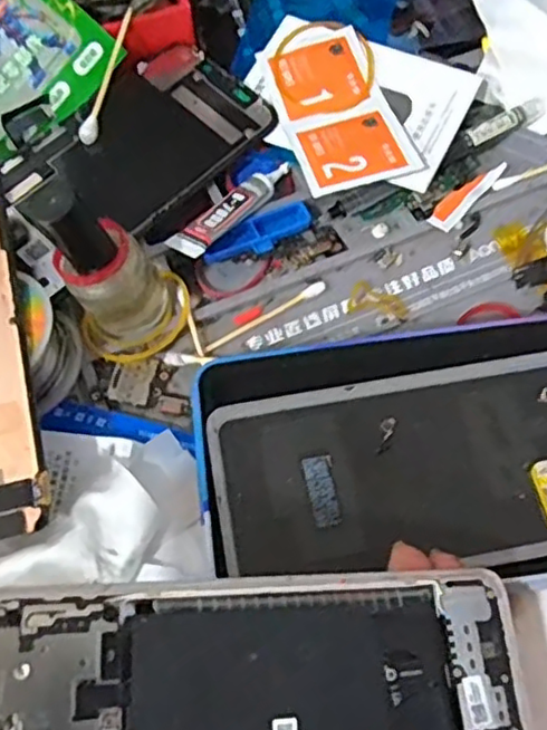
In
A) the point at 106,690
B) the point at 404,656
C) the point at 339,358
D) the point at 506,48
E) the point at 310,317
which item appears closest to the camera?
the point at 106,690

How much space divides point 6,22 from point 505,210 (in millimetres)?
241

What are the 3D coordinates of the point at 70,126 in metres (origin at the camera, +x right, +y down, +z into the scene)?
(-0.094, -0.110, 0.327)

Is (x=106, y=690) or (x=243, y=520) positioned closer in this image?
(x=106, y=690)

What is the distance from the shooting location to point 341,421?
0.845ft

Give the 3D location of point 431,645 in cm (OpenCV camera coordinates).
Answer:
(4.4, 7.8, 19.5)

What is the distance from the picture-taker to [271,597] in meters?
0.19

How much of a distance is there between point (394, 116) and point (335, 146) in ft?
0.11

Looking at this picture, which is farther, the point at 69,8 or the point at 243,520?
the point at 69,8

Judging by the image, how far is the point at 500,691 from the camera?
0.20 m

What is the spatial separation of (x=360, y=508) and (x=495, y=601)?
54 mm

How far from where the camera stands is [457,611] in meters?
0.20

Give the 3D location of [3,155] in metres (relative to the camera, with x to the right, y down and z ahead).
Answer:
(-0.123, -0.096, 0.323)

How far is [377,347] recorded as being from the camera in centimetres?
26.8

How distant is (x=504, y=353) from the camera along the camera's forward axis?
270 mm

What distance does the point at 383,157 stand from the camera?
30.8cm

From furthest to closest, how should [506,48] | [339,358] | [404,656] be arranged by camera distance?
[506,48], [339,358], [404,656]

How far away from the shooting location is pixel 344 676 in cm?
18.3

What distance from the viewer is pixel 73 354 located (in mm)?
291

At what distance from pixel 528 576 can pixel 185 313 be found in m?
0.17

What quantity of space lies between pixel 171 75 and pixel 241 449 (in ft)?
0.64

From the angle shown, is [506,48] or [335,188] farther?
[506,48]

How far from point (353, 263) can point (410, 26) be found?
0.14m
